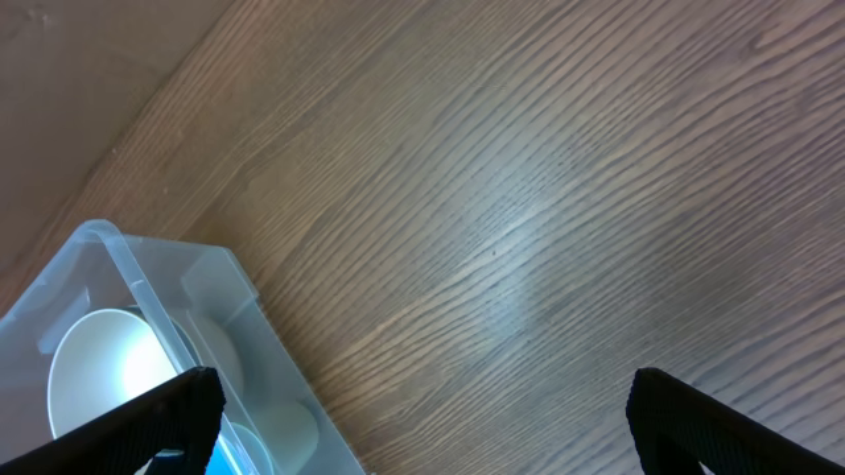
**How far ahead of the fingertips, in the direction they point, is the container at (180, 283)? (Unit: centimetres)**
I'd say 25.2 cm.

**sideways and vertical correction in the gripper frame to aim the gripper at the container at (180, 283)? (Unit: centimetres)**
It's 21.2 cm to the left and 12.3 cm down in the gripper's frame.

